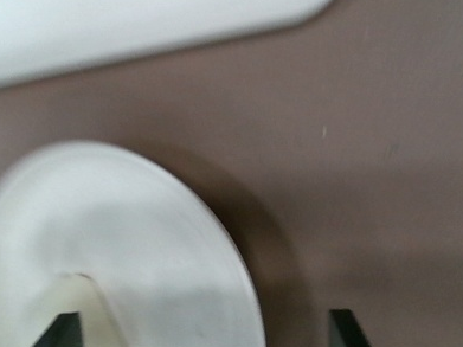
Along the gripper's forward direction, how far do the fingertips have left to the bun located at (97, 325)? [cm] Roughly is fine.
9 centimetres
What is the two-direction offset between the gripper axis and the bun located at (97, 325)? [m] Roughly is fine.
left 0.07 metres, down 0.05 metres
